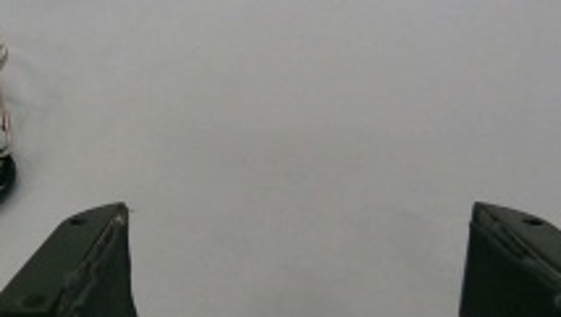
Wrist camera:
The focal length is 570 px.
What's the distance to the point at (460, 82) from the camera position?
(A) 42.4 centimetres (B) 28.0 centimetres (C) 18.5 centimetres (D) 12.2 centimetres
(C)
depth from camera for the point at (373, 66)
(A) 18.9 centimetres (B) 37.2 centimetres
(A)
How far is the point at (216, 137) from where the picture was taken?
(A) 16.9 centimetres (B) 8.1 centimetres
(A)
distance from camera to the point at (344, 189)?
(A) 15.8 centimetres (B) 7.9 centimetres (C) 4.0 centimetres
(A)
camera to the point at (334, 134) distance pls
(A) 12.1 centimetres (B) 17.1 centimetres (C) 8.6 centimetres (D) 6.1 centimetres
(B)
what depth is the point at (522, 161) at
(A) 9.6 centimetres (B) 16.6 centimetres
(B)
